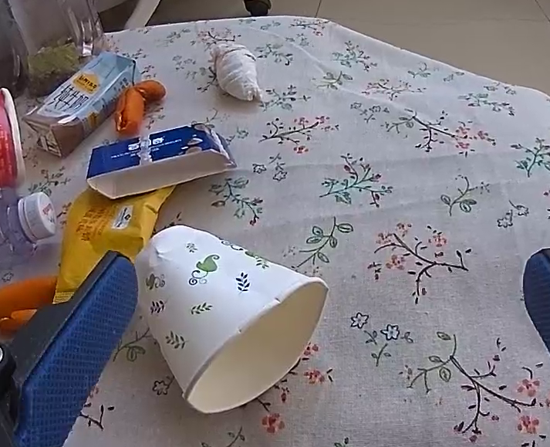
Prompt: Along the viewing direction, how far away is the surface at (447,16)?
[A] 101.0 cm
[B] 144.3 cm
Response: A

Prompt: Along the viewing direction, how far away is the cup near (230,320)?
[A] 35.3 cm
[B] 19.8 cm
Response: B

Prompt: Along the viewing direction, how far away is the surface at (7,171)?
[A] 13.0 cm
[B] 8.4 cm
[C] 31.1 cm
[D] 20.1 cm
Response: C

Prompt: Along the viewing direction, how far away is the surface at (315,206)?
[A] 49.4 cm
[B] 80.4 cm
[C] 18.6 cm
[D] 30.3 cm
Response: D

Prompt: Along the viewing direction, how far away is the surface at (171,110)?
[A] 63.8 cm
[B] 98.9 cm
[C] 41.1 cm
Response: C

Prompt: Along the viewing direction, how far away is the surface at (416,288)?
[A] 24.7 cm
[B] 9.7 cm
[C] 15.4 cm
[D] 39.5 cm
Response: A

